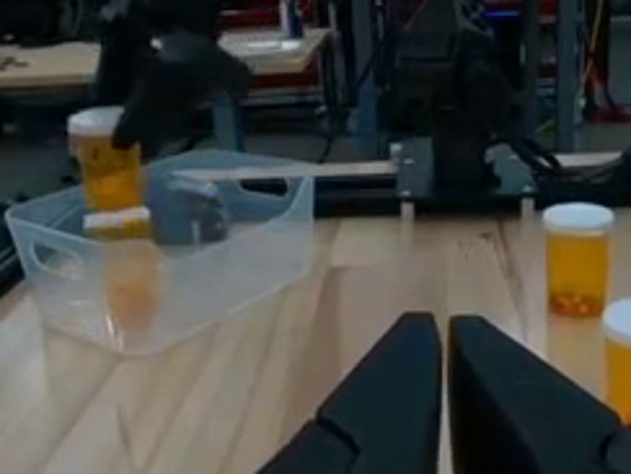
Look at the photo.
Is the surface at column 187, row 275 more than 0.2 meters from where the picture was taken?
yes
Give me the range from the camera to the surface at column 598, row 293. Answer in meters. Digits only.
0.544
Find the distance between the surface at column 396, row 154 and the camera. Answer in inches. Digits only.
34.7
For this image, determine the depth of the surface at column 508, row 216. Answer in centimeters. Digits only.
74.0
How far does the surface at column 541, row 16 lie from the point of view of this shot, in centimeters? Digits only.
275.9
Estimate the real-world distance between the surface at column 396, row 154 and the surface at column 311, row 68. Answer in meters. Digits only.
1.551
